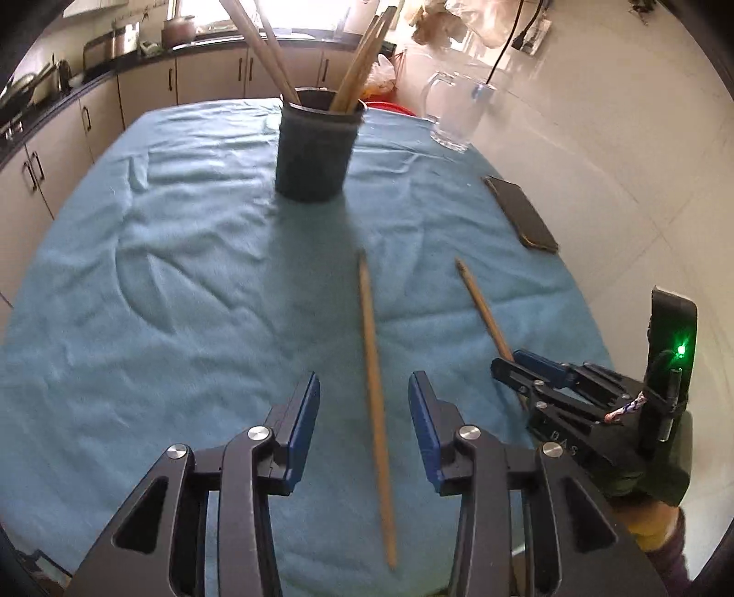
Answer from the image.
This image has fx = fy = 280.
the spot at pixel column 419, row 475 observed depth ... 15.6 centimetres
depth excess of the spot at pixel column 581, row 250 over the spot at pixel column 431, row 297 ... 17.0 centimetres
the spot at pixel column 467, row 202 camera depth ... 35.3 centimetres
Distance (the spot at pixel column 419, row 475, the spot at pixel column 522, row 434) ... 9.7 centimetres
